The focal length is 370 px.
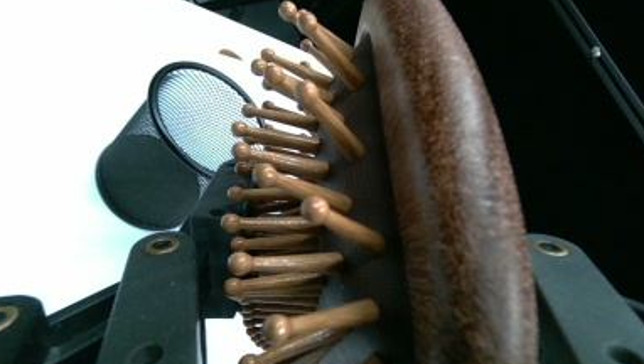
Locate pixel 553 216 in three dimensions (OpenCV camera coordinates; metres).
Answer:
(0.668, 0.100, 1.070)

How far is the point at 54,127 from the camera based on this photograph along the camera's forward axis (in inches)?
10.04

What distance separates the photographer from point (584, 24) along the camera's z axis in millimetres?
1031

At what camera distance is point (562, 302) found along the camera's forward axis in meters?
0.065

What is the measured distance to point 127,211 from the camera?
26.0 centimetres

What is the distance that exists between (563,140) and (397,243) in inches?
47.90

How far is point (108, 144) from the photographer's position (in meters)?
0.265

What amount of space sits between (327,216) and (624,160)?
118.5 centimetres

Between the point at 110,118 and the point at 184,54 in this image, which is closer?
the point at 110,118

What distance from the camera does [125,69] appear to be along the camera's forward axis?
1.057 feet

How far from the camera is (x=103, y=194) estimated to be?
257mm

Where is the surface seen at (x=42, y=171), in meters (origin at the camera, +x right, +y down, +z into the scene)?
(-0.186, -0.007, 0.237)

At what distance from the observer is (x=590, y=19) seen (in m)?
1.029

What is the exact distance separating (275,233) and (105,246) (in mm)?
211

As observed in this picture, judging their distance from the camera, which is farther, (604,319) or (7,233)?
(7,233)

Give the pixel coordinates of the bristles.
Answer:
(290,213)

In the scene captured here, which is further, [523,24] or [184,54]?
[523,24]

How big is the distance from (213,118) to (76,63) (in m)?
0.130
